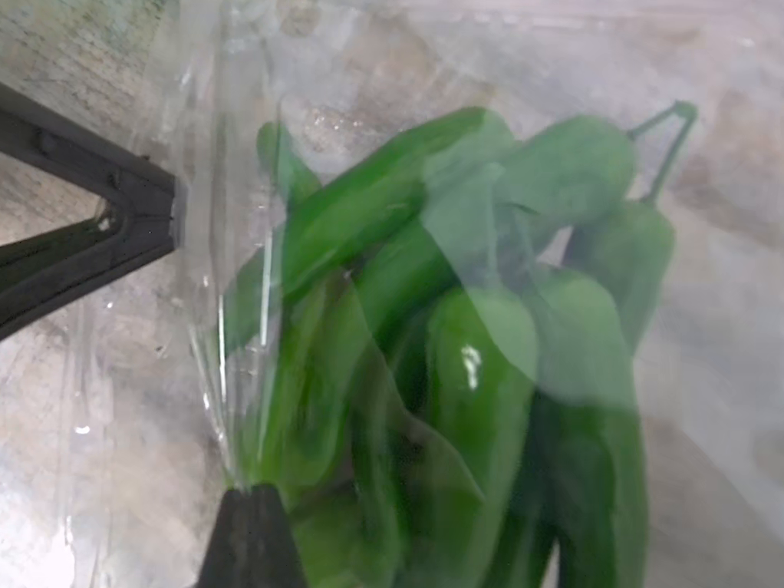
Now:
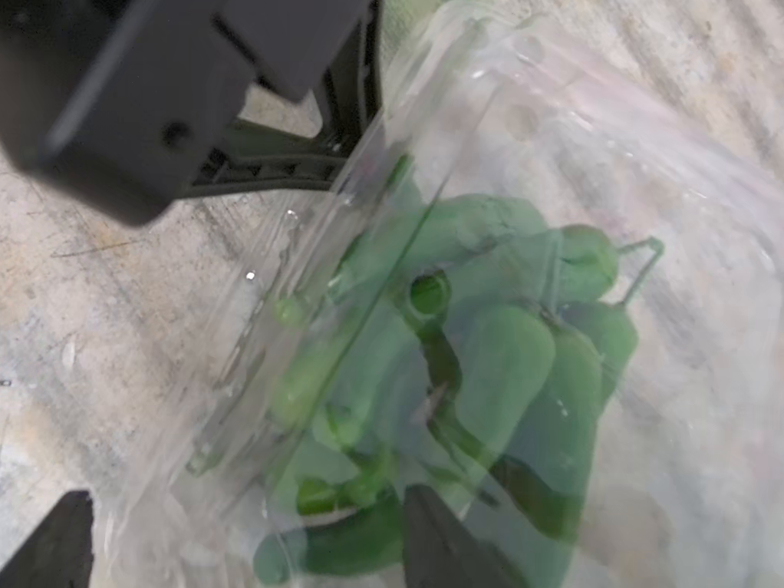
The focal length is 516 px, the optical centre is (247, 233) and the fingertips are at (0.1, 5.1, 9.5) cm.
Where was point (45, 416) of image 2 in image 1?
out of view
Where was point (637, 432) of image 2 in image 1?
[704, 367]
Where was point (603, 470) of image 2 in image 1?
[665, 438]
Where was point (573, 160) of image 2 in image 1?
[505, 56]
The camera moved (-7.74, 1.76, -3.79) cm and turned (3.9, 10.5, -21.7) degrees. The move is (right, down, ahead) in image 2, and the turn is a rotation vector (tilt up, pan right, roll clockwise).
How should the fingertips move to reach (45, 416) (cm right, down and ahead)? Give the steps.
Same point in image 1: out of view, so can't triangulate
Estimated depth ≈ 15.5 cm
Right of the camera ≈ -6.1 cm
Down from the camera ≈ 5.1 cm
Offset = (right, down, depth) - fingertips = (-6.1, 5.1, 15.5) - (0.1, 5.1, 9.5) = (-6.2, 0.0, 6.0) cm
Is that point where the fingertips would close? no
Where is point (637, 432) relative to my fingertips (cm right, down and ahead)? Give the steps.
Same point in image 1: (704, 367)
Lens distortion: small
With the camera's turn undone = (704, 367) rotated by (-3.9, -10.5, 21.7) degrees = (493, 516)
Parallax in x = 493 - 637 = -144 px
Pixels from centre = 493 - 247 = 246 px
Depth = (focal length × move right - pixels from centre × move ahead) / parallax = (516 × (-7.74) - 246 × (-3.79)) / (-144) = (-3993.84 - (-932.34)) / (-144) = -3061.5 / (-144) = 21.3 cm
Right of the camera ≈ 16.2 cm
Down from the camera ≈ 7.7 cm
Offset = (right, down, depth) - fingertips = (16.2, 7.7, 21.3) - (0.1, 5.1, 9.5) = (16.1, 2.6, 11.8) cm
Is that point where the fingertips would close? no
